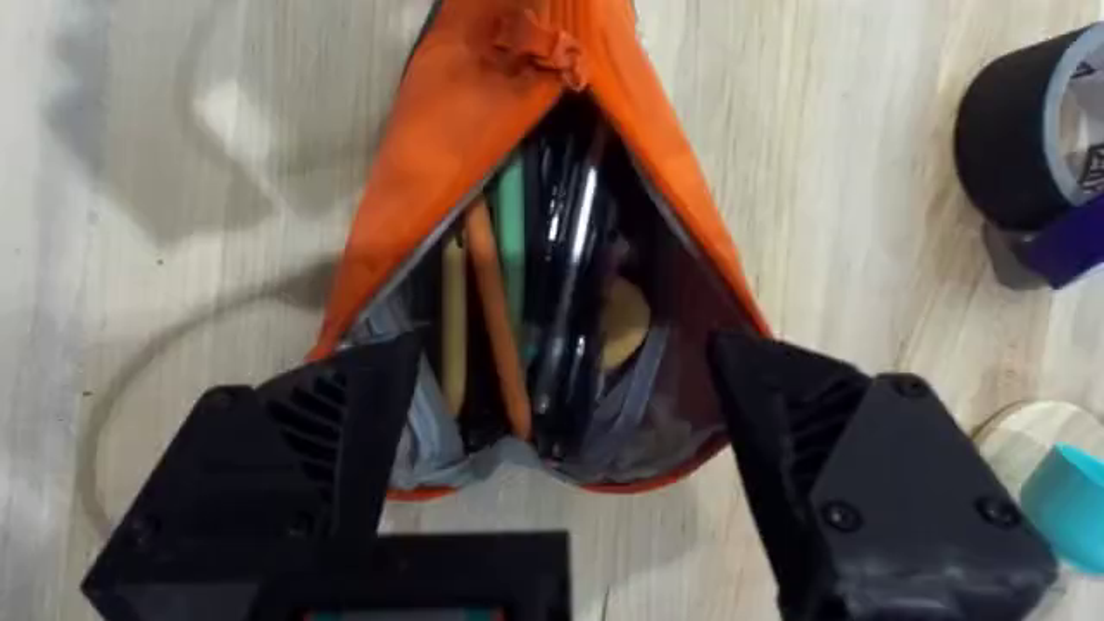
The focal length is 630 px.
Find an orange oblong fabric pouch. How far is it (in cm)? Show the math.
Location: (511, 57)
Edges: (345, 249), (733, 249)
Apparent size = 733 - 345 = 388 px
Actual size ≈ 12.5 cm
Depth = focal length * actual size / apparent size = 630 * 12.5 / 388 = 20.3 cm
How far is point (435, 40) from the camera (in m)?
0.231
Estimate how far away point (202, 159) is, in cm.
25.2
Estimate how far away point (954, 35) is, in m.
0.316
